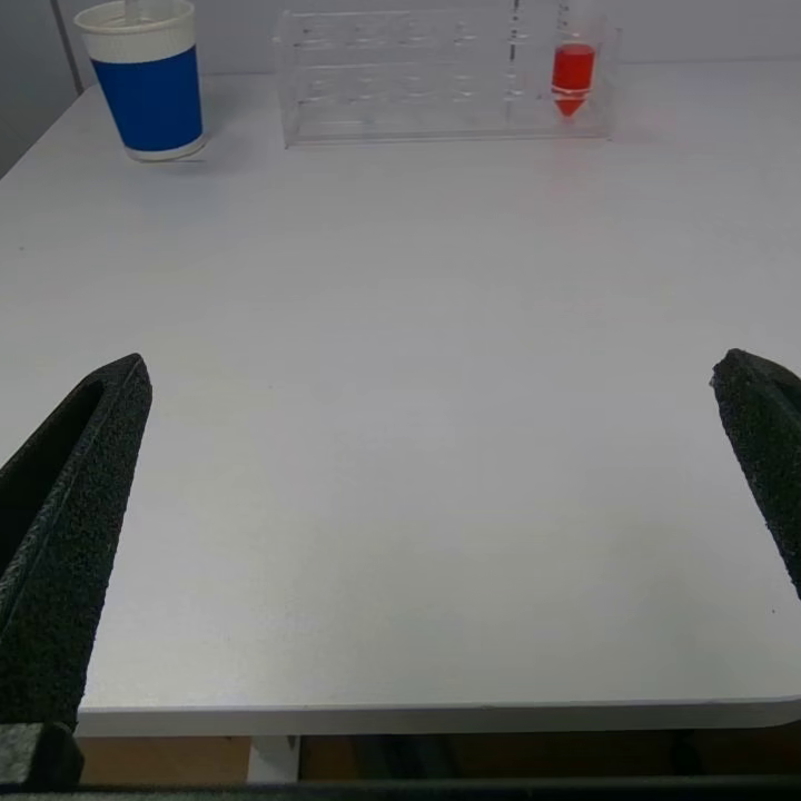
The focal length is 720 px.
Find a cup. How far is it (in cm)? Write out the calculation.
Location: (141, 51)
Edges: (100, 84), (197, 75)
Size in the image = √((197 - 100)² + (84 - 75)²) = 97 px
Actual size ≈ 6.7 cm
Depth = focal length · actual size / size in the image = 720 · 6.7 / 97 = 49.7 cm
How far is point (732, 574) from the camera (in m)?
0.25
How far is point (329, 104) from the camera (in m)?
0.56
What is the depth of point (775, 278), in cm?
38.3
